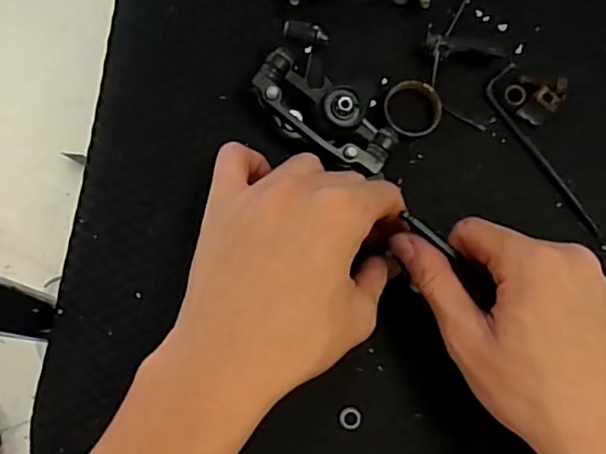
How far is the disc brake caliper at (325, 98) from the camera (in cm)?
32.8
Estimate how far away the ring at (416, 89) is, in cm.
34.8
